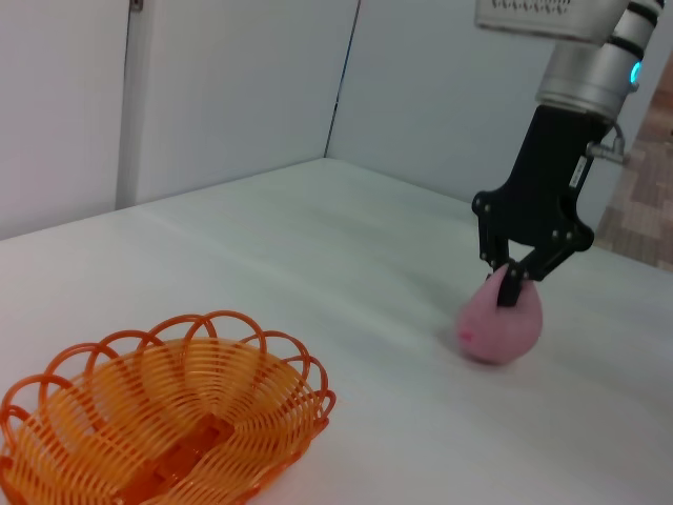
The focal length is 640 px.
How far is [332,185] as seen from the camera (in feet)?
2.76

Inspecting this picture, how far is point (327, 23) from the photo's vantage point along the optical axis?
0.84 m

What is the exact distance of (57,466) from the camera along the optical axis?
26.8 centimetres

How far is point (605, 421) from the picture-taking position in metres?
0.46

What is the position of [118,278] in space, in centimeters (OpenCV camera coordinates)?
(-16.4, 1.8, 49.9)

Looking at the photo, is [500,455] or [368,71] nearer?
[500,455]

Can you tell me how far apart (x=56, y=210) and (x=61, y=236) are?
0.03 meters

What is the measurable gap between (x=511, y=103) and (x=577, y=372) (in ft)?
1.48

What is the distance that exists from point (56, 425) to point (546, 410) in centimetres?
32.4

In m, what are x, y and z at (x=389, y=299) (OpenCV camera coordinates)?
(0.053, 0.039, 0.565)

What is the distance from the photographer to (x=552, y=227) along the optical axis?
436mm

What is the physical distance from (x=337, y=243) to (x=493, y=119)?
1.126 ft

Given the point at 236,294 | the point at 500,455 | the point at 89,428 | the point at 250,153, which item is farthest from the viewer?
the point at 250,153

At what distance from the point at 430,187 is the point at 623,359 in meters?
0.43

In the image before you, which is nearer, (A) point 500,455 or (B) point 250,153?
(A) point 500,455

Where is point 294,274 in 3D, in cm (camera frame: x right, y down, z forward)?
(-3.1, 1.7, 57.3)

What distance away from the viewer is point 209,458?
0.32 m

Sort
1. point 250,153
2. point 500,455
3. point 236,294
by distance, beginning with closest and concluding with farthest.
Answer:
point 500,455
point 236,294
point 250,153

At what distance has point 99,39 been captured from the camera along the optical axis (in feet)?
1.74

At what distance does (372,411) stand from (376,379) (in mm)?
38

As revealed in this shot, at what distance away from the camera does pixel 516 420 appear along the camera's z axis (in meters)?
0.43

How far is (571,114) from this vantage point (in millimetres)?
425

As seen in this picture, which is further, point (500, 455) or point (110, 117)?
point (110, 117)
